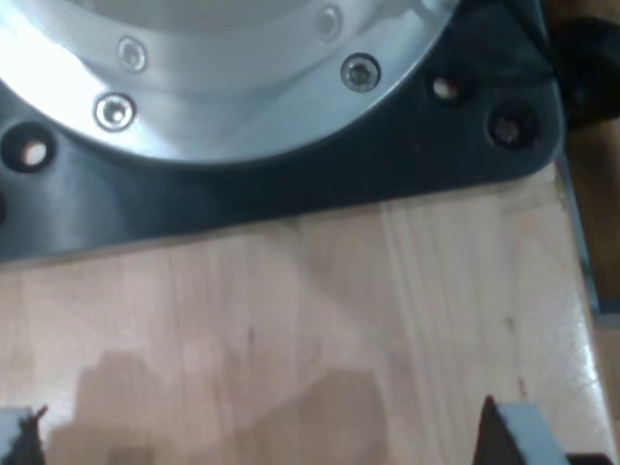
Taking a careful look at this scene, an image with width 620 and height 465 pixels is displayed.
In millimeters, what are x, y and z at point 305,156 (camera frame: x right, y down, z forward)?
(-1, -17, 173)

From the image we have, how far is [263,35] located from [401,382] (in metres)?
0.08

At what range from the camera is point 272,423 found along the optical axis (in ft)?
0.56

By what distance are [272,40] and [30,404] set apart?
0.317 ft

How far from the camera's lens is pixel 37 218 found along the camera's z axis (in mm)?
169

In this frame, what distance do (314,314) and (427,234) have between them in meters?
0.03

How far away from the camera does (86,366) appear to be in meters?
0.17

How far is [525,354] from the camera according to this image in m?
0.18

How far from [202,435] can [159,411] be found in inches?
0.44

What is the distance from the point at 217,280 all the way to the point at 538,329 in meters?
0.07

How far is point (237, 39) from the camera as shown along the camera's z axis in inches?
5.86

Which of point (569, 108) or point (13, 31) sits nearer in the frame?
point (13, 31)

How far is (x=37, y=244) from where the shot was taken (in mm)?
169

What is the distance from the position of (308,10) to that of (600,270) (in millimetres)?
894

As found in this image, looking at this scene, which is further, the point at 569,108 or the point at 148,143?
the point at 569,108

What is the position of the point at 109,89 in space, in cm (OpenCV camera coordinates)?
(-4.3, -3.1, 16.1)

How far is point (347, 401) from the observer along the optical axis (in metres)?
0.17

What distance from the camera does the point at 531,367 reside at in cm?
17.6

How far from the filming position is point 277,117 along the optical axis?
16.3 centimetres

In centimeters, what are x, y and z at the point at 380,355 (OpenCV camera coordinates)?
(1.6, 2.8, 17.4)
